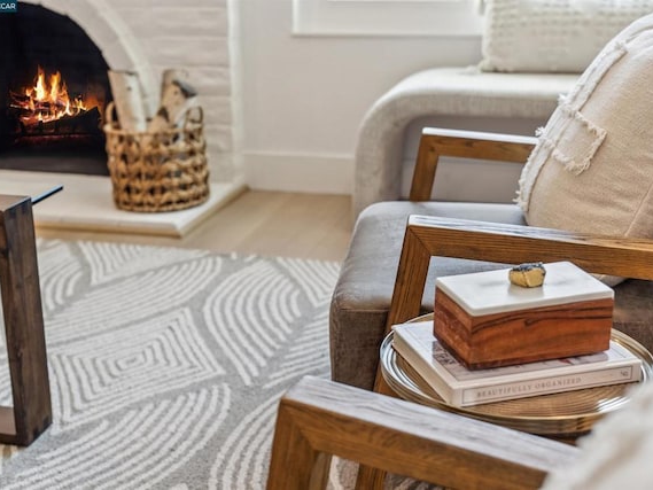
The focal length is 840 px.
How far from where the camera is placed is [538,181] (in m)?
1.61

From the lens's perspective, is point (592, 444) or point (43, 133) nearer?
point (592, 444)

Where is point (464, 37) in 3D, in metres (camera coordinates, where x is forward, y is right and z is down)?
(3.14, 0.52, -0.78)

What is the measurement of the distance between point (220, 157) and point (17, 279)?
185cm

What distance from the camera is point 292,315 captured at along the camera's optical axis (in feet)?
7.37

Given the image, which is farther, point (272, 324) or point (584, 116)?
point (272, 324)

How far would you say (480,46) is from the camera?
3132 millimetres

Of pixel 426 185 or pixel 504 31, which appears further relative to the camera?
pixel 504 31

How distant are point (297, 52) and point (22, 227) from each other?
6.38 feet

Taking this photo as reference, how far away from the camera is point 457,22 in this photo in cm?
317

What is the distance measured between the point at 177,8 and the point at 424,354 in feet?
8.16

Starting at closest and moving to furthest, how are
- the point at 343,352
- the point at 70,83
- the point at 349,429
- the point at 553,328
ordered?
the point at 349,429 < the point at 553,328 < the point at 343,352 < the point at 70,83

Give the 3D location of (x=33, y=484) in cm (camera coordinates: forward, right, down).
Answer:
(152, -53, 43)

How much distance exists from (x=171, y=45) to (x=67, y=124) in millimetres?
1005

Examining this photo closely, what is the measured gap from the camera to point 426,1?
318 cm

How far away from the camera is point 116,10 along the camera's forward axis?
322 cm

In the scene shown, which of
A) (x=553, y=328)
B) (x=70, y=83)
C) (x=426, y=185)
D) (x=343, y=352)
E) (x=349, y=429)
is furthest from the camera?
(x=70, y=83)

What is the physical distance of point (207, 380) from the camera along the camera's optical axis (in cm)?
189

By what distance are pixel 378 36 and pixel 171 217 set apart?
1.06m

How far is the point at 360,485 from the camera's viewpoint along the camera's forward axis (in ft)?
4.50

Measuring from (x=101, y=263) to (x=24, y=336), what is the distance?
3.46 feet

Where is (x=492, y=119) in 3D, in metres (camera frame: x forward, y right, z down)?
(2.70, 0.54, -0.40)

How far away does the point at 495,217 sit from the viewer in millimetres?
1766
